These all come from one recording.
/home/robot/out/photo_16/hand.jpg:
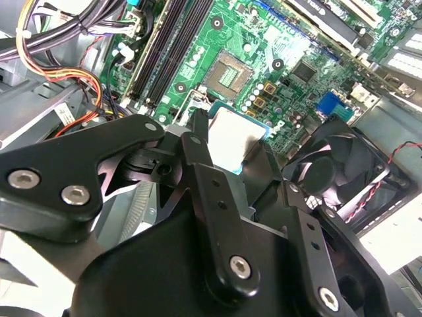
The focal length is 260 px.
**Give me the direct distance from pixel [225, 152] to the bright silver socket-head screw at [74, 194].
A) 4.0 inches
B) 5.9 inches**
A)

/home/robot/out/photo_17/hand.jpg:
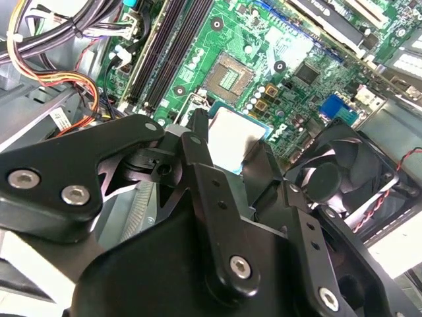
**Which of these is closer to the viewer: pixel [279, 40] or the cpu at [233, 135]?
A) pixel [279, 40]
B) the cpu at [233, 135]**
B)

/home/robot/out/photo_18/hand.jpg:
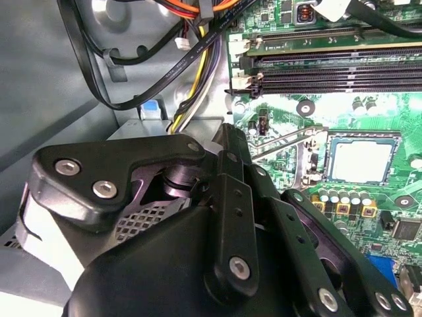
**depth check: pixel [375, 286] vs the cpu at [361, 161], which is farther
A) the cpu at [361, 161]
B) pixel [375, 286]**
A)

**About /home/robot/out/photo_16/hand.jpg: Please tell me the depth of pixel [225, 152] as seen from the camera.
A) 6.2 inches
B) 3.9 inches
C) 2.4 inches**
A)

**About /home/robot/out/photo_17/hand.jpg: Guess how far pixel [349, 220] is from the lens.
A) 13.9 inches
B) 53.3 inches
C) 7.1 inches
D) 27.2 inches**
C)

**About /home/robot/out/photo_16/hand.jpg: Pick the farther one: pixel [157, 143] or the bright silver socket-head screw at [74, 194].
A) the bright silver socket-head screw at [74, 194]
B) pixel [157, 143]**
B)

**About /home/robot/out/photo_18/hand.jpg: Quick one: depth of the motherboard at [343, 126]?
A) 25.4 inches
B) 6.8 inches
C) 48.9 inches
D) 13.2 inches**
B)

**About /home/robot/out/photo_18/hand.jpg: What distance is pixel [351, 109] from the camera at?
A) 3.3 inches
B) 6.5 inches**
B)

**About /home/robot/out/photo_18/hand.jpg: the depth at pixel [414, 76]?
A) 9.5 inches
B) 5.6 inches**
B)

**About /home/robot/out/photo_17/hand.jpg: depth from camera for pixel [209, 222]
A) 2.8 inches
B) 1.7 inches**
A)

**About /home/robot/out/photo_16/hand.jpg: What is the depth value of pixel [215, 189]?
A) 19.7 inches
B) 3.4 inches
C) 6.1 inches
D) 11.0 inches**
B)

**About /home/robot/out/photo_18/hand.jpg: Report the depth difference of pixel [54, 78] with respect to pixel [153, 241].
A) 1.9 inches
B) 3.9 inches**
B)

